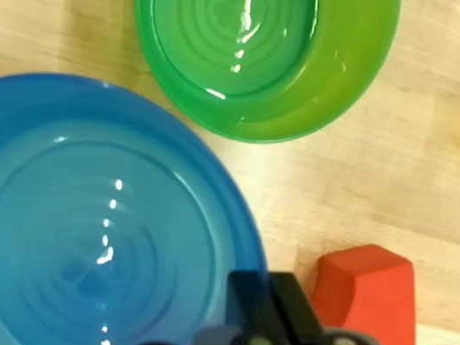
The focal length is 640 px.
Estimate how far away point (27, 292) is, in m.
0.199
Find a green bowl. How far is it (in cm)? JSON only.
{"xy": [351, 36], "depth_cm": 30.1}
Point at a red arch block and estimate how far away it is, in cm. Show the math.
Pixel: (379, 302)
Edge pixels: (315, 268), (415, 318)
Size in pixels = sqrt((415 - 315)^2 + (318 - 268)^2) = 112 px
Actual size: about 5.8 cm
Depth = focal length * actual size / size in pixels = 640 * 5.8 / 112 = 33.1 cm
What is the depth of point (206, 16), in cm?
30.8
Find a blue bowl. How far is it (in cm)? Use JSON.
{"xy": [90, 228], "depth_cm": 19.9}
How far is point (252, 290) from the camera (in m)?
0.154
